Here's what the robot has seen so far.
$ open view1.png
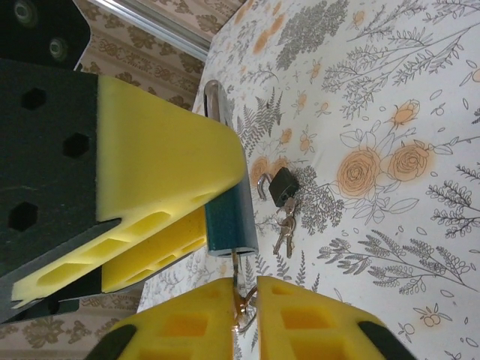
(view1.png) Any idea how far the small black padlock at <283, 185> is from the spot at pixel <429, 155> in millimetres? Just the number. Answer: 132
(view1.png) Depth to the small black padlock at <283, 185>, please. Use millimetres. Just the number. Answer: 291
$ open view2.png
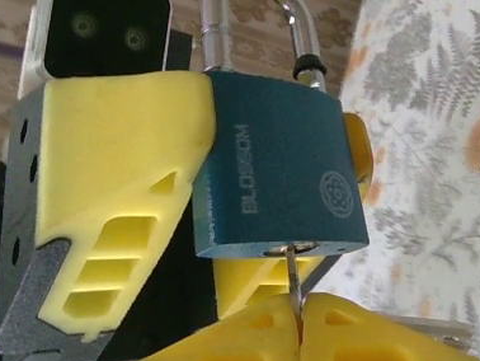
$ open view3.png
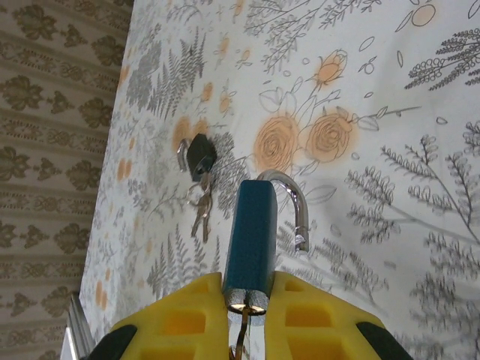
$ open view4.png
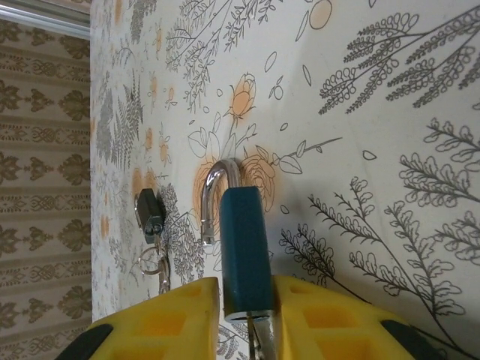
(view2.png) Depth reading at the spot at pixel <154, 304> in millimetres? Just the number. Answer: 147
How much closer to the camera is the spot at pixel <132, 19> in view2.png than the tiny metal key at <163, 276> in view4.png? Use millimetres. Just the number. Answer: 28
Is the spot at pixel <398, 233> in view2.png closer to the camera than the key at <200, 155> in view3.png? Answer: No
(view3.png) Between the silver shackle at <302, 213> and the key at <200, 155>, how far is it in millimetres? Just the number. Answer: 125
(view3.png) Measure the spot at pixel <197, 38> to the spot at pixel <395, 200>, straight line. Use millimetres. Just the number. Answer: 271
